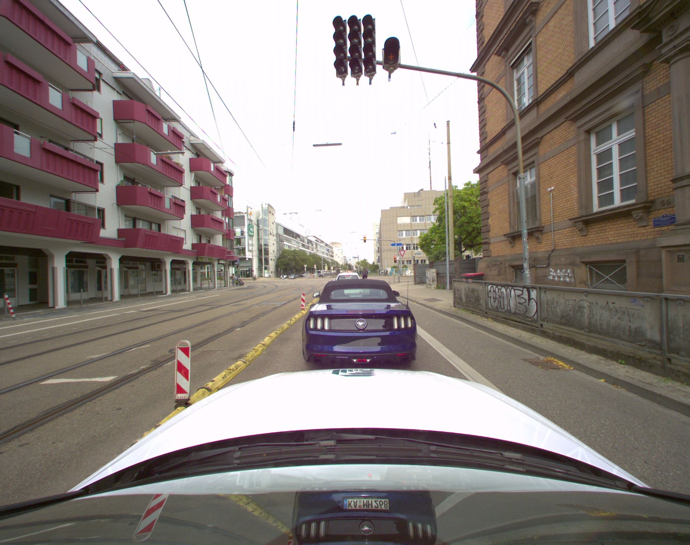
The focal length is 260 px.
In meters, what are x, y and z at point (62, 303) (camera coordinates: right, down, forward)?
(-14.94, 1.68, 13.41)

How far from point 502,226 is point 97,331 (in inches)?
578

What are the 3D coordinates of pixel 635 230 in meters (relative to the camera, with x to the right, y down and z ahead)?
(6.71, -0.94, 6.06)

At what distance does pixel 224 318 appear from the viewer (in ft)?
29.3

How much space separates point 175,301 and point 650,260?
20.5m

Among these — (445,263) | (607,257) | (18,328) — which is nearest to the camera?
(607,257)

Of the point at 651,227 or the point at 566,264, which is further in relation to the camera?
the point at 566,264

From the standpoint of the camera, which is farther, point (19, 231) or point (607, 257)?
point (19, 231)

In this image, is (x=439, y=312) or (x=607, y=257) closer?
(x=607, y=257)

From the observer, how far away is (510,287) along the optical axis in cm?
632

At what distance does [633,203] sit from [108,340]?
1285cm

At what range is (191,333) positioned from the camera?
22.3 ft

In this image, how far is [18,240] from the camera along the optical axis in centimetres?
1168

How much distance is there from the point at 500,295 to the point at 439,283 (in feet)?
36.8

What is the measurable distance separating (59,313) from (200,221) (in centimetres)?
1448

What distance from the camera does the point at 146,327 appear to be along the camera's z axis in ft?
25.8

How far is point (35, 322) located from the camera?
10021 millimetres

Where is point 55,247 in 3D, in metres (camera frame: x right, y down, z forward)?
(-15.04, -1.18, 13.21)

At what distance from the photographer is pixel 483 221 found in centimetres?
1224

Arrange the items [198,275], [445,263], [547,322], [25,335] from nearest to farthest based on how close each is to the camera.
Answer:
1. [547,322]
2. [25,335]
3. [445,263]
4. [198,275]

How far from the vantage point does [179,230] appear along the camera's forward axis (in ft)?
70.6

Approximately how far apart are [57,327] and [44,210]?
6800 mm

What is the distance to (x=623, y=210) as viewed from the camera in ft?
20.6
